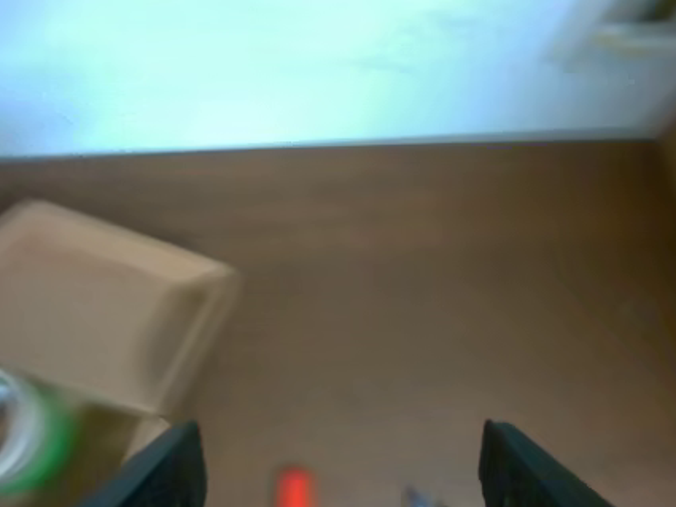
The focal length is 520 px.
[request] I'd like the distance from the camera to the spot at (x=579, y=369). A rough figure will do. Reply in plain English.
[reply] In this image, the depth of the spot at (x=579, y=369) is roughly 0.56 m.
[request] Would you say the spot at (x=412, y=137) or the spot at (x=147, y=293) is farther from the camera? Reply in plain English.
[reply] Comparing how far the spot at (x=412, y=137) and the spot at (x=147, y=293) are from the camera, the farther is the spot at (x=412, y=137).
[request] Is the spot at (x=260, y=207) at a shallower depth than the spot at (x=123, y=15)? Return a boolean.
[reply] False
